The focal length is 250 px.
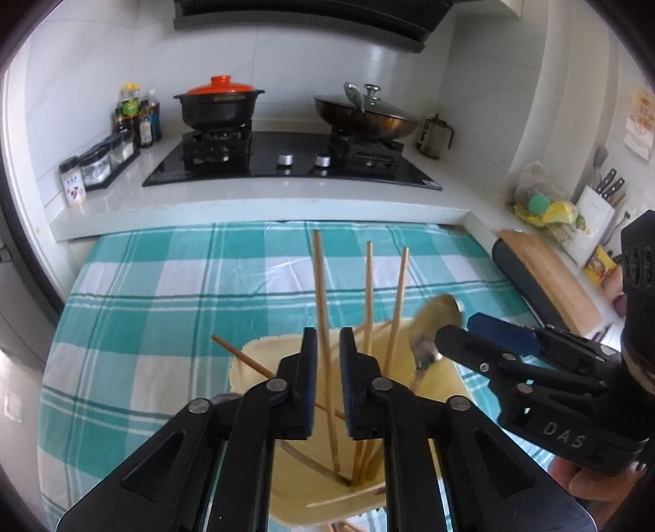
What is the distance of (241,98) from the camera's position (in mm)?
494

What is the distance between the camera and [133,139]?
54.5 centimetres

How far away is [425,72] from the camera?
76.1 cm

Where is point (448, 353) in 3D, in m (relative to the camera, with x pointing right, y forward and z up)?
(0.071, 0.128, -0.047)

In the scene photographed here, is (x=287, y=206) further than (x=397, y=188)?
No

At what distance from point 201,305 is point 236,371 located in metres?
0.207

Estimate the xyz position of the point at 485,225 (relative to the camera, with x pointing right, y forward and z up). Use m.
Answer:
(0.392, 0.524, 0.112)

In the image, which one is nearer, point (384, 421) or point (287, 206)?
point (384, 421)

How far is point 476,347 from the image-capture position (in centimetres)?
11.1

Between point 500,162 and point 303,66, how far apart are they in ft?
2.527

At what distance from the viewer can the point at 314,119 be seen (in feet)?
2.827

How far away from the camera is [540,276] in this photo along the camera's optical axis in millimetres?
382

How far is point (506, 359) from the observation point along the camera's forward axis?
0.092 m

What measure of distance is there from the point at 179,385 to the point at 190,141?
1.888ft

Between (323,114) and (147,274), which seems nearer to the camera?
(147,274)

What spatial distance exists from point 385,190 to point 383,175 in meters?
0.084

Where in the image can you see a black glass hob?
(286, 163)

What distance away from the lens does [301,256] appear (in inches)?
16.64
